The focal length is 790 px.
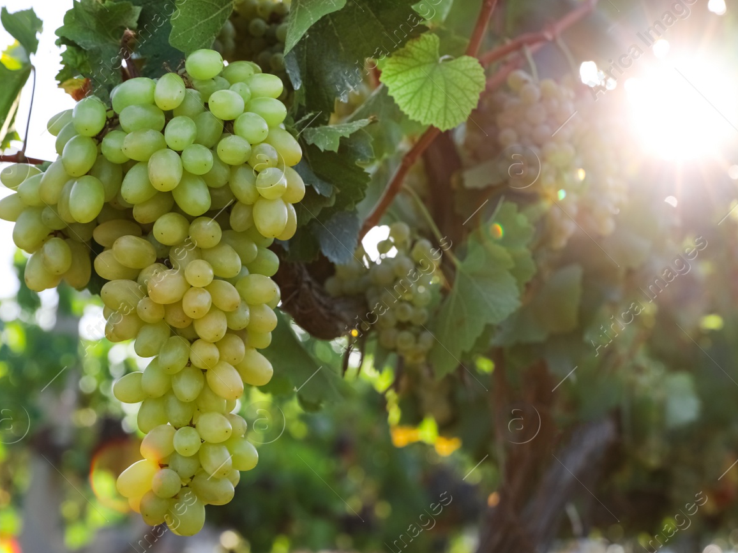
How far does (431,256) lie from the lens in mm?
907

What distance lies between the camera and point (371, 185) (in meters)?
0.94

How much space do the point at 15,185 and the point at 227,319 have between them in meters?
0.18

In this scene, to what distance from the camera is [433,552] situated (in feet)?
18.6

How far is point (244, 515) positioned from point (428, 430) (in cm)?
323

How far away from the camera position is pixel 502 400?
3.96ft

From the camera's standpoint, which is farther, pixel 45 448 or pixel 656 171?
pixel 45 448

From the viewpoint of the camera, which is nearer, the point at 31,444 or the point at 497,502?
the point at 497,502

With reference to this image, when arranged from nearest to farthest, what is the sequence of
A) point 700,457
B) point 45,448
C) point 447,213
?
point 447,213
point 700,457
point 45,448

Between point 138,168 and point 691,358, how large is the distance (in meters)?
1.90

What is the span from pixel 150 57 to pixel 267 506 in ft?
14.9

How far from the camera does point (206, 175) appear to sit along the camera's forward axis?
53cm

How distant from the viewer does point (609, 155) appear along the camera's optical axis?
1.06m

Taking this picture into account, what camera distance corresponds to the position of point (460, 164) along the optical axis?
1.02 m

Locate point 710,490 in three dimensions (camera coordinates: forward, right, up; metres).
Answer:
(2.38, 1.04, -0.66)

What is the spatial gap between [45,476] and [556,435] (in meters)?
2.65

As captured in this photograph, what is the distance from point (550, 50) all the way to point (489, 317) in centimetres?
49

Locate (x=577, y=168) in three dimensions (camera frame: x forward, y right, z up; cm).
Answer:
(102, 27, 14)

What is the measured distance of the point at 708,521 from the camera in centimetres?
277

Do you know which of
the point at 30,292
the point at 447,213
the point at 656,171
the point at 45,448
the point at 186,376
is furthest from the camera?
the point at 45,448

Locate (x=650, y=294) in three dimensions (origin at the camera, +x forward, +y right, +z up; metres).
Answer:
(1.49, 0.53, -0.04)

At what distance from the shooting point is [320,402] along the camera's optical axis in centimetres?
90

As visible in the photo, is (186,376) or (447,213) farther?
(447,213)
